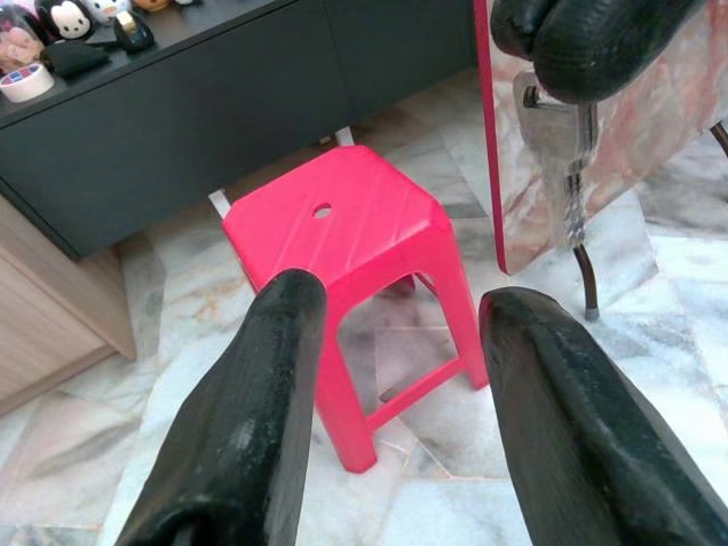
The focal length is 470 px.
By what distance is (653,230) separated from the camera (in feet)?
3.492

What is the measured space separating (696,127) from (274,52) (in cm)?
87.4

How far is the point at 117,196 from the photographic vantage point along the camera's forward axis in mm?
1057

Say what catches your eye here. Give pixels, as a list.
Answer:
- silver metal keys (560, 153)

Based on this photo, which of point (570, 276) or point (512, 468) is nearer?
point (512, 468)

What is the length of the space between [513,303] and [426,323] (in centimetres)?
95.7

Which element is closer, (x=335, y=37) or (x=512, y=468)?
(x=512, y=468)

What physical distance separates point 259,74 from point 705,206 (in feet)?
3.545

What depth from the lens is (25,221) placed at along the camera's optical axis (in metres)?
0.987

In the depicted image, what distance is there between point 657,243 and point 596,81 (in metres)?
1.141

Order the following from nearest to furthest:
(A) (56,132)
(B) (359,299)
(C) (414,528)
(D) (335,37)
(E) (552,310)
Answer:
(E) (552,310), (B) (359,299), (C) (414,528), (A) (56,132), (D) (335,37)

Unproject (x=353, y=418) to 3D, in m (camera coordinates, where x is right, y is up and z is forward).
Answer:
(-0.017, -0.230, 0.733)

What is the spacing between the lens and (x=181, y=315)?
4.016 ft

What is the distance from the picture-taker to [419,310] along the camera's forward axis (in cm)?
106.1

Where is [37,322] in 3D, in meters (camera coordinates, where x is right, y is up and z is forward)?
(-0.690, -0.104, 0.978)

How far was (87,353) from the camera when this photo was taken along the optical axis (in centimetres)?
108.3

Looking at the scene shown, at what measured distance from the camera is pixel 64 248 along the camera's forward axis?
1071 millimetres

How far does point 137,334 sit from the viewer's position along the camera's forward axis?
121.2 centimetres
